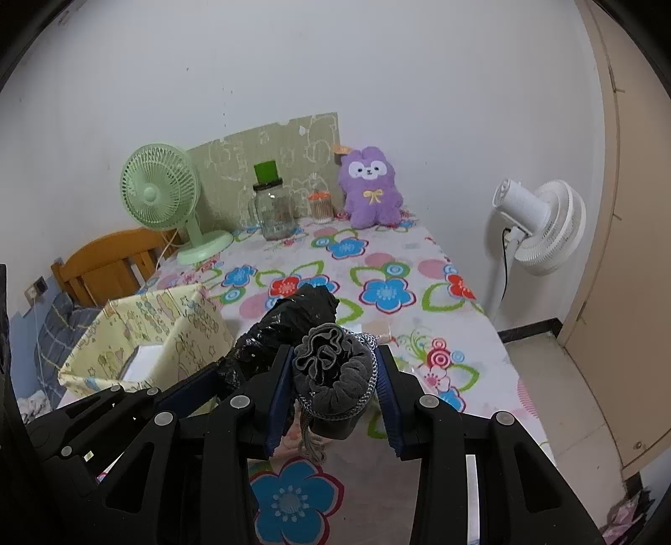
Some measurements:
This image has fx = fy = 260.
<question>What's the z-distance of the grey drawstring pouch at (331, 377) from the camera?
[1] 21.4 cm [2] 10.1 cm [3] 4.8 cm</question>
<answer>2</answer>
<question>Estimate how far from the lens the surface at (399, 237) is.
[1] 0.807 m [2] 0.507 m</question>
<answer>2</answer>
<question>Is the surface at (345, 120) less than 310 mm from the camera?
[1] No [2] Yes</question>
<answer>1</answer>
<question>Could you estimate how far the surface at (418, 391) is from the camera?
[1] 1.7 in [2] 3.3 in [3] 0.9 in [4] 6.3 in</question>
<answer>2</answer>
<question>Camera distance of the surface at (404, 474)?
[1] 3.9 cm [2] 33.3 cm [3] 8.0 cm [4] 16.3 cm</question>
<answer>4</answer>
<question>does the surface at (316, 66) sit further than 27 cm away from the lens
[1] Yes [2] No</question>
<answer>1</answer>
